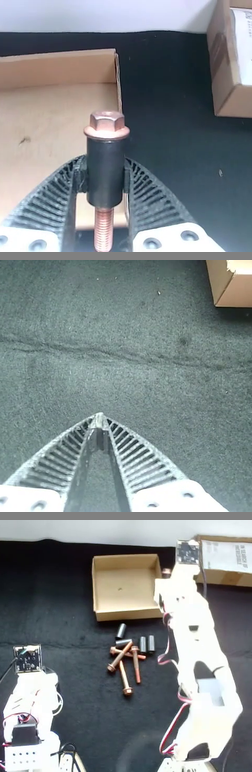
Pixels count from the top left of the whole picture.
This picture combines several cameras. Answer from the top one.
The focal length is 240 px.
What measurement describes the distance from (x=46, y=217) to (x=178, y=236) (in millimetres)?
45

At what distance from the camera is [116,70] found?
0.246 m

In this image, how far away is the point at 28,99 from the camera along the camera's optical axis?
0.849ft

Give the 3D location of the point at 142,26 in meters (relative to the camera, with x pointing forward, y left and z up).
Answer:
(0.294, -0.020, 0.123)

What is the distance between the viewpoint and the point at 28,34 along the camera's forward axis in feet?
0.994

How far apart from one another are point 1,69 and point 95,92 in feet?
0.326

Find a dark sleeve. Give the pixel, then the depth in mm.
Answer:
(104, 181), 116 mm

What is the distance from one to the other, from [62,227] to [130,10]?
25.7cm

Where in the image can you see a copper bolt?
[107, 126]

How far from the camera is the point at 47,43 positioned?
0.295 metres

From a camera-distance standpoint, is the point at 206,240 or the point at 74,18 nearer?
the point at 206,240

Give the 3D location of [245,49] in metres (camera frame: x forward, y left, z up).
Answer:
(0.236, -0.114, 0.074)

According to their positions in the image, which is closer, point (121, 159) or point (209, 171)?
point (121, 159)

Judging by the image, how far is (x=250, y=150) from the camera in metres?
0.230

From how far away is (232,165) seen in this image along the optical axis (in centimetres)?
22.5

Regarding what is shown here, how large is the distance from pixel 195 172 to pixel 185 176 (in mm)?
10

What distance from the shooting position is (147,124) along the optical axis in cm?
24.5

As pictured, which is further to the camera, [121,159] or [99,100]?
[99,100]

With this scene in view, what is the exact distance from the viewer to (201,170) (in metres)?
0.224

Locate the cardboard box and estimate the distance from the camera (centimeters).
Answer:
(34, 71), 24.6 centimeters
